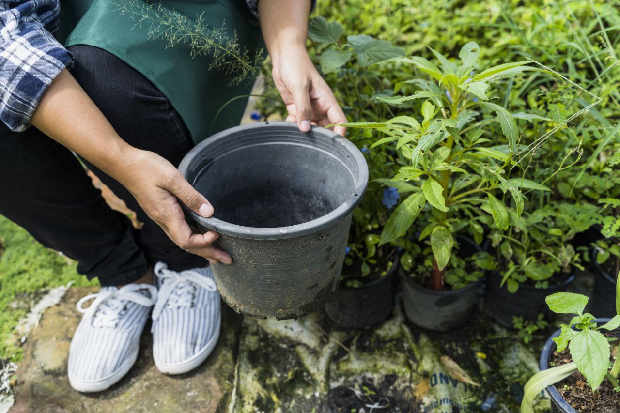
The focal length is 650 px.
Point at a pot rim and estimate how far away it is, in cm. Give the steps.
Position in the image: (283, 229)
Edge pixels: (184, 205), (366, 183)
Apparent size = sqrt((366 - 184)**2 + (205 - 183)**2) = 183 px
Physical size ~ 23.5 cm
Distance = focal length * physical size / apparent size = 650 * 23.5 / 183 = 83.5 cm
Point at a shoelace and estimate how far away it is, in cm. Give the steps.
Position in the image: (115, 303)
Edge pixels: (80, 312), (156, 290)
Apparent size = sqrt((156 - 80)**2 + (312 - 290)**2) = 79 px
Physical size ~ 13.8 cm
Distance = focal length * physical size / apparent size = 650 * 13.8 / 79 = 113.5 cm
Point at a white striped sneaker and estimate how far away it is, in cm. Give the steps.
Position in the image: (185, 318)
Edge pixels: (178, 374), (188, 269)
Apparent size = sqrt((188 - 178)**2 + (374 - 269)**2) = 105 px
Physical size ~ 18.0 cm
Distance = focal length * physical size / apparent size = 650 * 18.0 / 105 = 111.4 cm
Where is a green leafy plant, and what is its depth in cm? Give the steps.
Position in the image: (450, 153)
Edge pixels: (442, 287), (467, 43)
Apparent size = sqrt((467 - 442)**2 + (287 - 43)**2) = 245 px
Physical size ~ 34.5 cm
Distance = focal length * physical size / apparent size = 650 * 34.5 / 245 = 91.5 cm
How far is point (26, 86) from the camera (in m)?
0.820
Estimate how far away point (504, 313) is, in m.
1.129
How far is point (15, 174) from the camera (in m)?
0.952
